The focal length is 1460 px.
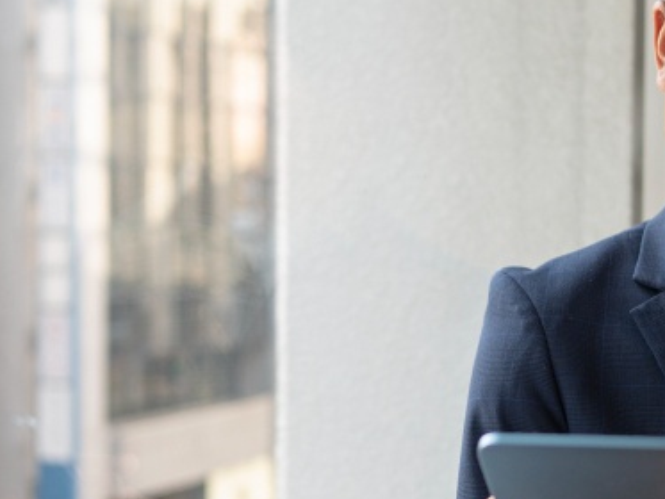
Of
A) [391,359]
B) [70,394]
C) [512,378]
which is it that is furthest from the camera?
[391,359]

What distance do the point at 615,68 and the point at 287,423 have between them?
80cm

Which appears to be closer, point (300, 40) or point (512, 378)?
point (512, 378)

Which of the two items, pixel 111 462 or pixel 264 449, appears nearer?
pixel 111 462

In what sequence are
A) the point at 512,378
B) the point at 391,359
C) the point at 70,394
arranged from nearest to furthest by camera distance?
1. the point at 512,378
2. the point at 70,394
3. the point at 391,359

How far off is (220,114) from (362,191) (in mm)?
266

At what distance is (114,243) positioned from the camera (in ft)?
7.09

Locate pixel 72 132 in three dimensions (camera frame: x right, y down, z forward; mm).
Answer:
(-362, -163, 2098)

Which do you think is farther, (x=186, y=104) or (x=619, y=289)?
(x=186, y=104)

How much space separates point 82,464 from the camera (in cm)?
197

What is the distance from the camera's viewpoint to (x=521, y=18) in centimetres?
238

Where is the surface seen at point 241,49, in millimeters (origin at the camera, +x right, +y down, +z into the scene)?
(-148, -332, 2459)

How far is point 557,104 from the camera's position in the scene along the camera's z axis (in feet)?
7.85

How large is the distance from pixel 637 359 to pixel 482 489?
18 cm

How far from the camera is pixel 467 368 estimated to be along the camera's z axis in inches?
92.5

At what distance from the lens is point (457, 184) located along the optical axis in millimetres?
2353

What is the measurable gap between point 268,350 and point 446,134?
1.51ft

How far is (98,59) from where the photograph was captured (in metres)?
2.18

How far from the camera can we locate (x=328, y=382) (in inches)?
94.2

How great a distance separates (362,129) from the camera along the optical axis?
236 cm

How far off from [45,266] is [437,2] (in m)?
0.80

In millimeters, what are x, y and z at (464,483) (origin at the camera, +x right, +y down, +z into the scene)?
(112, 199, 1229)

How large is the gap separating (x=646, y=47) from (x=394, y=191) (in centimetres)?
49
